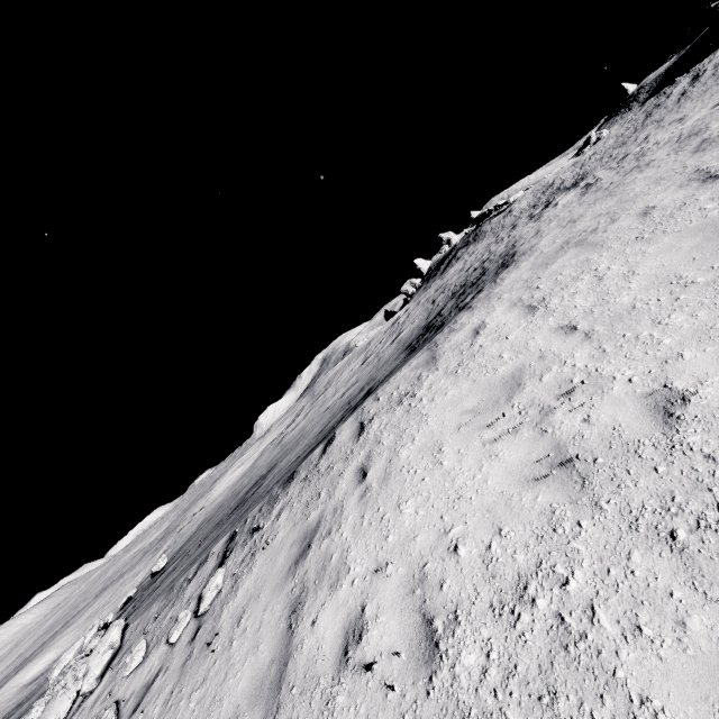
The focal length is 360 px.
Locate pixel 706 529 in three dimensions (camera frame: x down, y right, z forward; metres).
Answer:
(1.26, 2.56, 2.66)

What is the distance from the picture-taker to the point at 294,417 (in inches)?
997

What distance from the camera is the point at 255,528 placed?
7.59 meters

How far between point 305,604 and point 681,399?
5036mm

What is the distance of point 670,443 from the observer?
3.33 meters

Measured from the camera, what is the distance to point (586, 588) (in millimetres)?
2873

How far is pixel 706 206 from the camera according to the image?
6.06m

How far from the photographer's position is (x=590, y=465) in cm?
369

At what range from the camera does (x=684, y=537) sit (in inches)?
106

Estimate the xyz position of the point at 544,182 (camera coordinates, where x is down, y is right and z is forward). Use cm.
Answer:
(-1398, 1460, 2841)

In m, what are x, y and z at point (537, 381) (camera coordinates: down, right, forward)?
(0.32, 2.59, 5.23)

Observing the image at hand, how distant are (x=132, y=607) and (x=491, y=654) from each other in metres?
14.4

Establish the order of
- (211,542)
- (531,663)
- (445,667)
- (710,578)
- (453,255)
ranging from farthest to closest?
(453,255), (211,542), (445,667), (531,663), (710,578)

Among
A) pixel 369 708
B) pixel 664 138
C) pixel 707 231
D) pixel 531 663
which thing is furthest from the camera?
pixel 664 138

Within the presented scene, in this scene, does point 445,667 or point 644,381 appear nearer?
point 445,667

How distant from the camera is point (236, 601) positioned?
240 inches

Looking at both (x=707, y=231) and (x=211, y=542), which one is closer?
(x=707, y=231)

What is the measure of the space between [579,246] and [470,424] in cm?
566

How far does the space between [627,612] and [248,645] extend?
4.79 meters

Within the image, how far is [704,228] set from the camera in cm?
552

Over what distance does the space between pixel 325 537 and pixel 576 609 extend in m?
3.64

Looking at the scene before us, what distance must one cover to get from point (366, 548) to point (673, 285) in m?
5.52

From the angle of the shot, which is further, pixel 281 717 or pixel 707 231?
pixel 707 231
